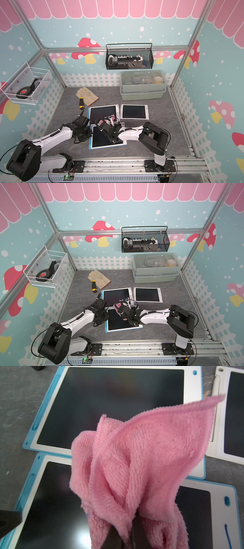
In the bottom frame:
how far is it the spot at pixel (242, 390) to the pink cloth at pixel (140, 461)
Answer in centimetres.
Roughly 22.7 centimetres.
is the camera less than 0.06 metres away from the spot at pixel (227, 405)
No
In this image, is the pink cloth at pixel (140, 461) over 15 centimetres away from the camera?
No
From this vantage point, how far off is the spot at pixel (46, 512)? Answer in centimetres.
Roughly 15.1 centimetres.
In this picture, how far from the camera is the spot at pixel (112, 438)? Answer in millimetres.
It's about 81 millimetres away.
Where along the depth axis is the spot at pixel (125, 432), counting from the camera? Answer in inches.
Around 3.1 inches.
